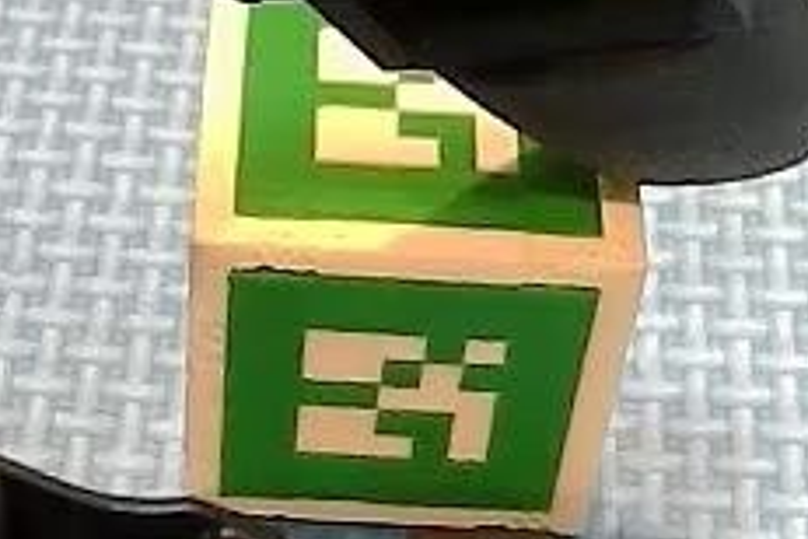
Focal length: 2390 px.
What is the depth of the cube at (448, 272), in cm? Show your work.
Real size ~ 3.1 cm
Endpoints: (195, 253), (638, 287)
Size in pixels = sqrt((638 - 195)**2 + (287 - 253)**2) = 444 px
Depth = focal length * real size / size in pixels = 2390 * 3.1 / 444 = 16.7 cm
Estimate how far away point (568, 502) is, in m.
0.19
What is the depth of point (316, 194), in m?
0.17
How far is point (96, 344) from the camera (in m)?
0.21
